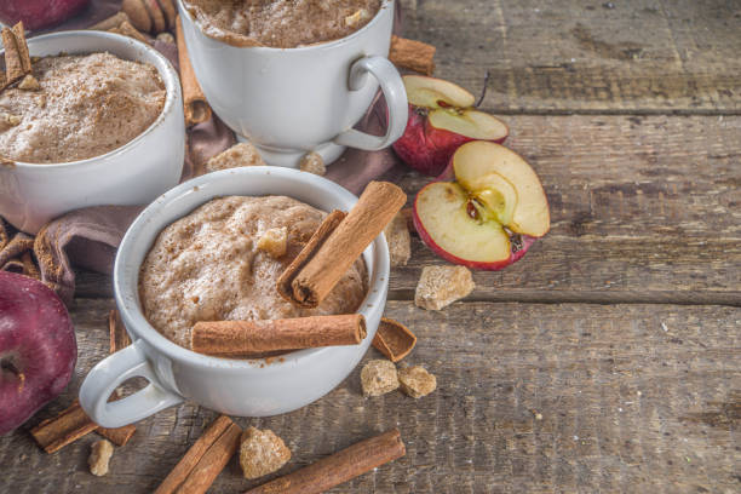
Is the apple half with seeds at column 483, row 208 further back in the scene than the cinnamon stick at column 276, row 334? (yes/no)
Yes
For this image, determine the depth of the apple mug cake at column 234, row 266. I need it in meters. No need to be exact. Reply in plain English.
It's about 0.40 m away.
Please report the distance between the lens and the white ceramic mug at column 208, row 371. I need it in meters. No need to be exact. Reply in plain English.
About 0.37 m.
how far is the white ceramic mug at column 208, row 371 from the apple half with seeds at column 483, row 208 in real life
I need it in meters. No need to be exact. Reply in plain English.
Around 0.17 m.
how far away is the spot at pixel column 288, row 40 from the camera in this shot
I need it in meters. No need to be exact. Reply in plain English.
It's about 0.45 m away.
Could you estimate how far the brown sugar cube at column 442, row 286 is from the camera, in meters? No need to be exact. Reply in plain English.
About 0.46 m from the camera.
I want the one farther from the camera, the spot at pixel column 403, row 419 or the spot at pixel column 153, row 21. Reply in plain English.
It would be the spot at pixel column 153, row 21.
